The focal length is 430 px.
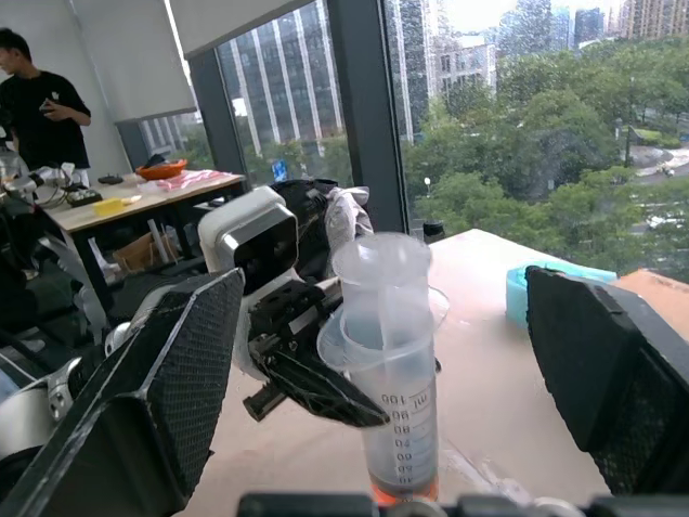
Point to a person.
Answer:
(36, 95)

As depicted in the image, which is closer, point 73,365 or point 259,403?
point 259,403

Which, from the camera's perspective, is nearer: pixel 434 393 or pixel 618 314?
pixel 618 314

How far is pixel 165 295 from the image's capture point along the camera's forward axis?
7.7cm

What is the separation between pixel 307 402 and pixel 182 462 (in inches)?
5.57

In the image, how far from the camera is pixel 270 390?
227 millimetres

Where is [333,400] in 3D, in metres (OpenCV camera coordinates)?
(-0.005, 0.064, 0.193)

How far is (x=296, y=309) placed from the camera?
0.764 feet

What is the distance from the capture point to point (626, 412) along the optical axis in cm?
6.9

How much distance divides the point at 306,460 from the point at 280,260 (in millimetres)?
240

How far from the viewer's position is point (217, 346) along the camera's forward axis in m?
0.09

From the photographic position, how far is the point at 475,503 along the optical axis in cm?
4.6

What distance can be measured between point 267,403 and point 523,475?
239 mm

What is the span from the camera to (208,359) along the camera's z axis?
0.08m

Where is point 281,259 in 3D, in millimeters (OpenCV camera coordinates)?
(-36, 1, 244)

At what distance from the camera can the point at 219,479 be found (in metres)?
0.39

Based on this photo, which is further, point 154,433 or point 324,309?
point 324,309

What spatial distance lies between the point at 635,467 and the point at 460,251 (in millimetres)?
712
